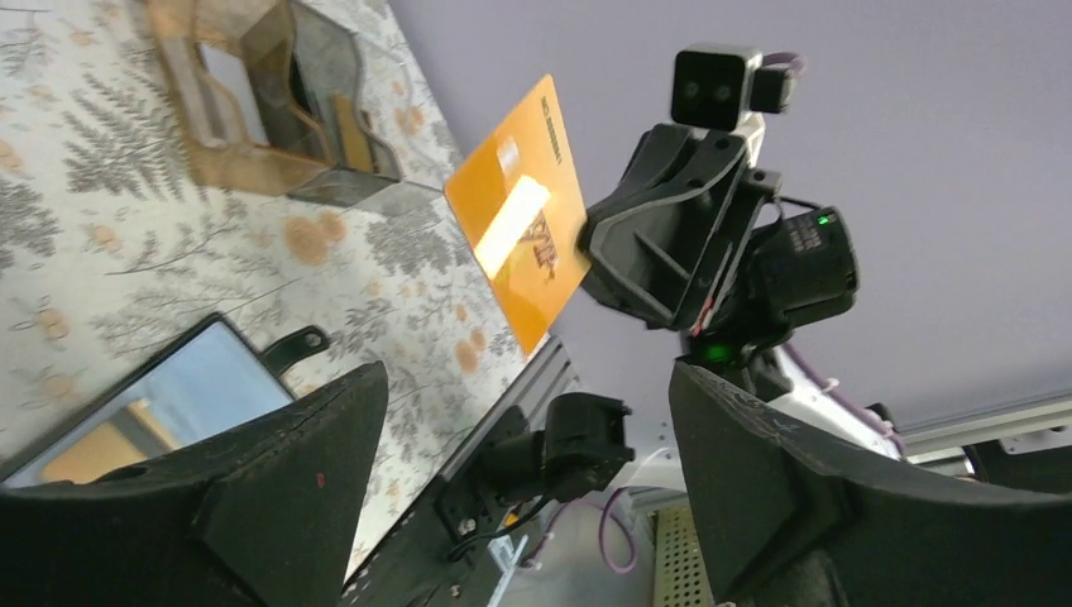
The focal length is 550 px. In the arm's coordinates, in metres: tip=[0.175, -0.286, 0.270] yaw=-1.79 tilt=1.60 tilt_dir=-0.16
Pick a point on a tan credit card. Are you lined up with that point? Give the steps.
Tan credit card: pixel (515, 201)
Where the gripper would land if lowered vertically: (58, 554)
Offset right in the picture ≈ -0.019 m (as if seen from straight overhead; perspective puts the point's pixel right of the landing spot)
Offset up in the picture ≈ 0.056 m
Picture right, in the arm's axes = (cos(yaw), sin(yaw)) = (cos(-1.79), sin(-1.79)) = (-0.217, -0.976)
Picture up, in the arm's axes = (-sin(yaw), cos(yaw)) = (0.976, -0.217)
Move = offset right × picture right + offset up × picture up = -0.019 × (-0.217, -0.976) + 0.056 × (0.976, -0.217) = (0.059, 0.006) m
Target = tip + move = (0.175, -0.286) + (0.059, 0.006) = (0.234, -0.280) m
Length of the move = √(0.059² + 0.006²) = 0.059 m
Lined up (within 0.02 m)? 0.059 ≥ 0.02, so no
